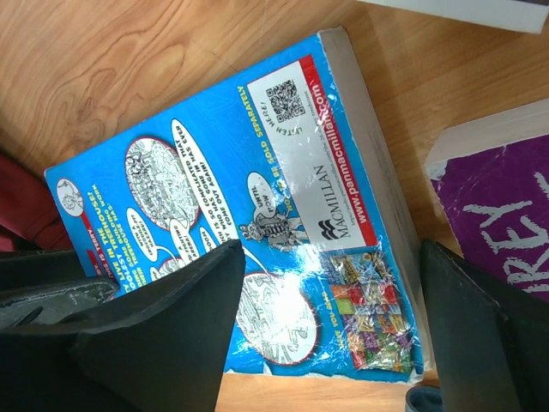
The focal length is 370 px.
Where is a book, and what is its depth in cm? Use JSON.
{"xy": [256, 166], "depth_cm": 13.9}
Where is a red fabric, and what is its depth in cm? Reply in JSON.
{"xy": [14, 214], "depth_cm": 24.0}
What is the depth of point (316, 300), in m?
0.149
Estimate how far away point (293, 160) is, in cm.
13.0
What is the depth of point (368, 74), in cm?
13.0
